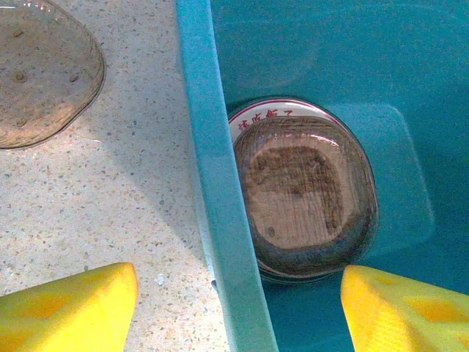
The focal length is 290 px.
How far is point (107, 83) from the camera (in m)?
0.283
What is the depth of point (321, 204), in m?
0.271
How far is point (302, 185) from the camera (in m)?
0.272
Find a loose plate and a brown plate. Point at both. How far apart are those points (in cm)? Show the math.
Loose plate: at (40, 73), depth ≈ 26.8 cm
Brown plate: at (308, 198), depth ≈ 27.0 cm
Difference in the image plane ≈ 28.0 cm
Depth difference = 27.0 − 26.8 = 0.2 cm
Total distance = √(difference in the image plane² + depth difference²) = √(28.0² + 0.2²) = 28.0 cm
